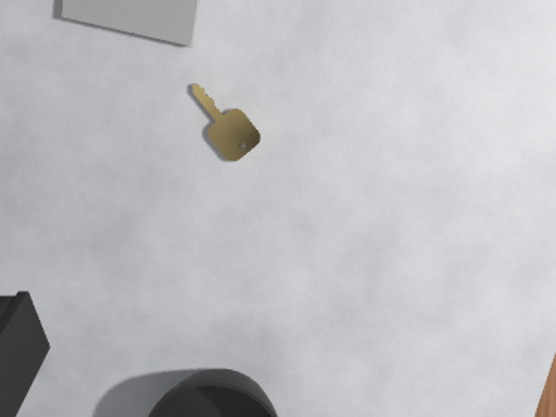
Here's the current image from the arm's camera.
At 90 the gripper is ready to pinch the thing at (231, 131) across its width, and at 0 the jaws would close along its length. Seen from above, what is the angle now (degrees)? around 53 degrees
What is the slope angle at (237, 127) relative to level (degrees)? around 0 degrees
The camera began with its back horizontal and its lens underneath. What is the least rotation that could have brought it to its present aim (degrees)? around 13 degrees
